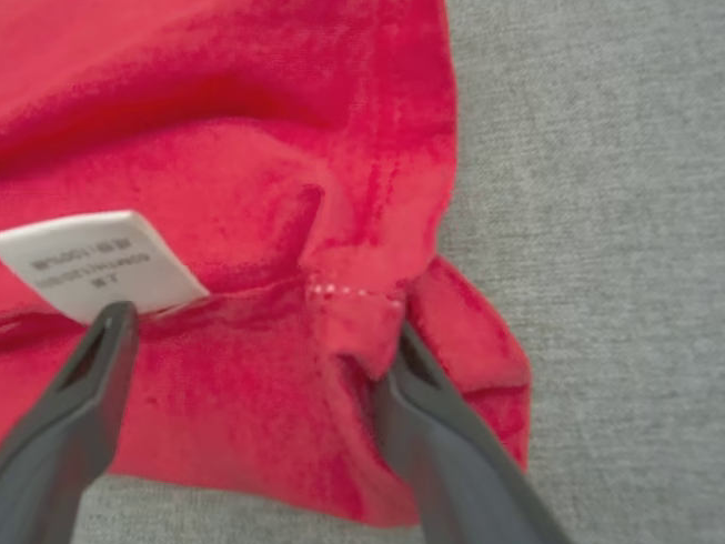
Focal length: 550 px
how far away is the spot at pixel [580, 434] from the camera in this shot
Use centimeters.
Approximately 11.2cm.
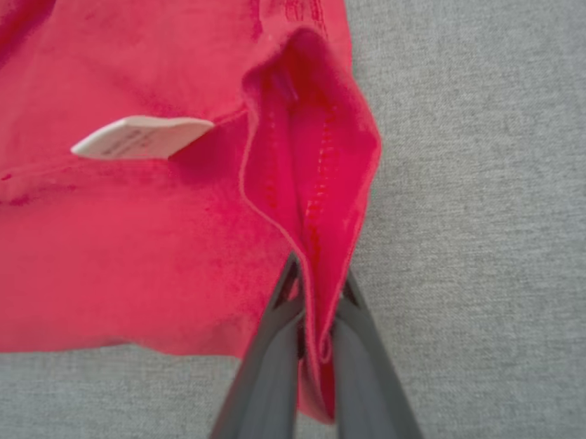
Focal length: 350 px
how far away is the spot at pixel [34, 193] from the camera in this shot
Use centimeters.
Approximately 17.1cm.
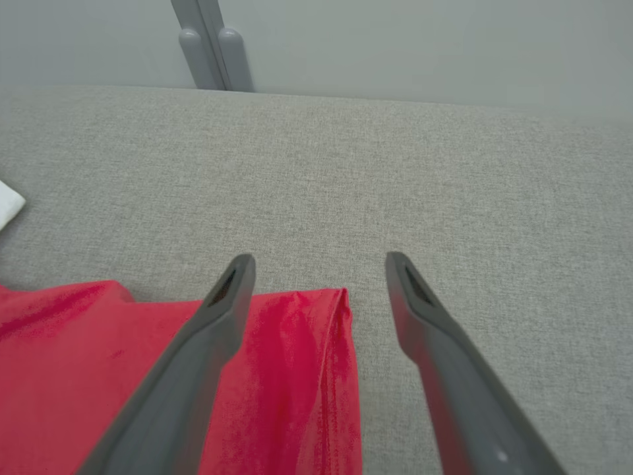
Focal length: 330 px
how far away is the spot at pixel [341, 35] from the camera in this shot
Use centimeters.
Approximately 50.5cm.
